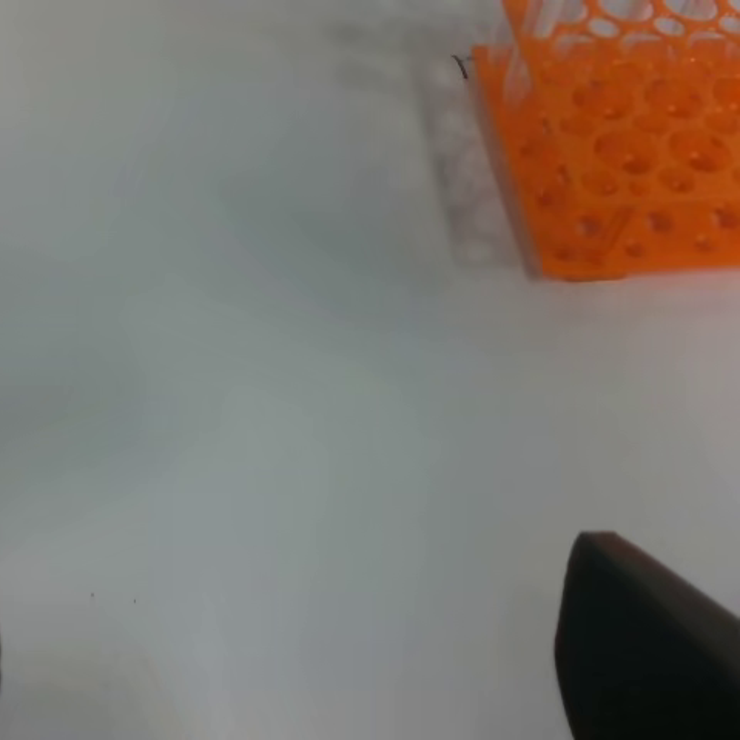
### What's the range from the camera to the rack @ (617, 139)?
18.0 inches

### How far left or right should I steer the arm to line up with the rack @ (617, 139)?
right: 6.9 inches

